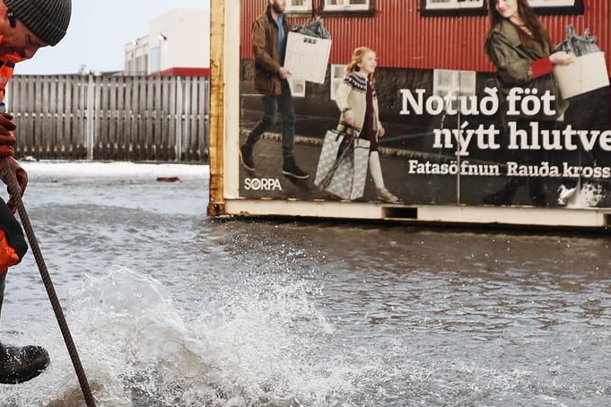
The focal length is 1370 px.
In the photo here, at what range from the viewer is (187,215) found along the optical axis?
1487 cm

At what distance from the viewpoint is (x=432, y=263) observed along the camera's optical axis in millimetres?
10262

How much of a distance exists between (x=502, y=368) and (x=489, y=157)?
7568mm

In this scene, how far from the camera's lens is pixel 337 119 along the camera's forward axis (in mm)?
13814

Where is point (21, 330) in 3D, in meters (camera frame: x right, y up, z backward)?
(-1.37, -0.61, -6.56)

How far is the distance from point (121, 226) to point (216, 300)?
5.46m

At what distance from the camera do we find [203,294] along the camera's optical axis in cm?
822

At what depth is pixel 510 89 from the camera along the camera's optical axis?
514 inches

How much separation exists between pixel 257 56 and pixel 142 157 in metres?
15.7

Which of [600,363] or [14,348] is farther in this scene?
[600,363]

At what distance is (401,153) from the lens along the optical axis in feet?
44.7

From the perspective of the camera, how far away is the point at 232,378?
17.3ft

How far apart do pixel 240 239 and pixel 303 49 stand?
2.64 meters

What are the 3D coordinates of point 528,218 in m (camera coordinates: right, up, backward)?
(2.13, -0.14, -13.22)

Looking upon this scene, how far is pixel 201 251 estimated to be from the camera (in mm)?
11016

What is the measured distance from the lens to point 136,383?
5296 millimetres

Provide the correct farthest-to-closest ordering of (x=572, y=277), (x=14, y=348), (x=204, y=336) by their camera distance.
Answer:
1. (x=572, y=277)
2. (x=204, y=336)
3. (x=14, y=348)

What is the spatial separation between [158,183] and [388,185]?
8630 millimetres

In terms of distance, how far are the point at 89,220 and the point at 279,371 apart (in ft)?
28.1

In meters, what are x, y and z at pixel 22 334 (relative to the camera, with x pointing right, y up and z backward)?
(-1.32, -0.61, -6.35)

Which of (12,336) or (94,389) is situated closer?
(94,389)

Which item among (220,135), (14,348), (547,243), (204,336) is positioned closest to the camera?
(14,348)

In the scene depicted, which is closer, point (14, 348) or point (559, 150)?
point (14, 348)
